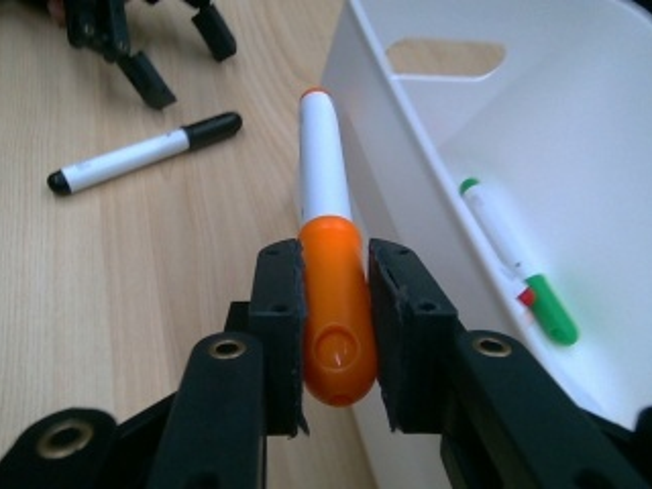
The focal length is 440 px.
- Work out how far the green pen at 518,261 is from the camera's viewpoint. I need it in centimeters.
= 30.8
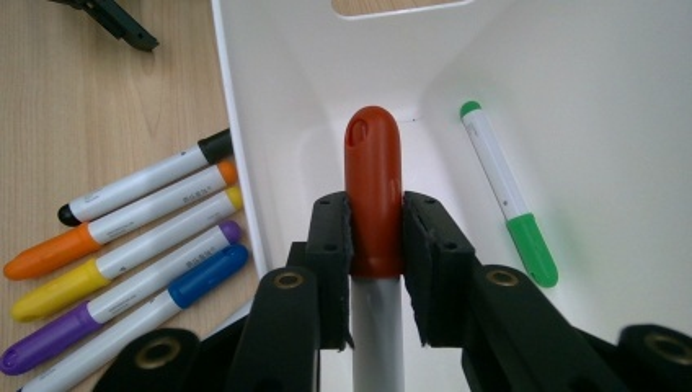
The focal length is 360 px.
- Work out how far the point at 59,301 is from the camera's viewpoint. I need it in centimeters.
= 19.1
